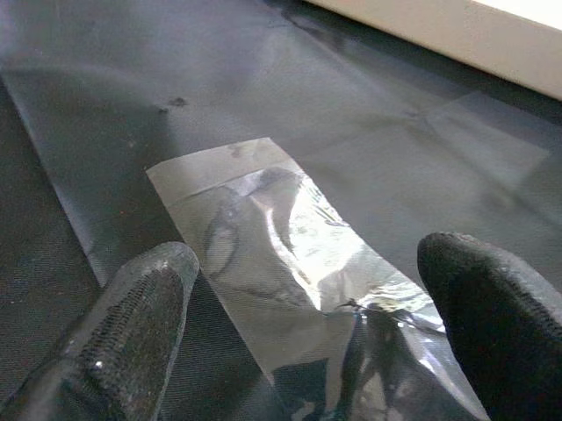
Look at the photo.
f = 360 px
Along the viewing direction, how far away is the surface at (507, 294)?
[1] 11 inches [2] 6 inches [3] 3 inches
3

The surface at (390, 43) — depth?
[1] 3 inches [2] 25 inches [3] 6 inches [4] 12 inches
4

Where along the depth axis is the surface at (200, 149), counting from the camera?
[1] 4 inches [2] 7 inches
2

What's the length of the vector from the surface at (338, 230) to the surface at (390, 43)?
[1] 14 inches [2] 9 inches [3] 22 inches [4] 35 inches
2

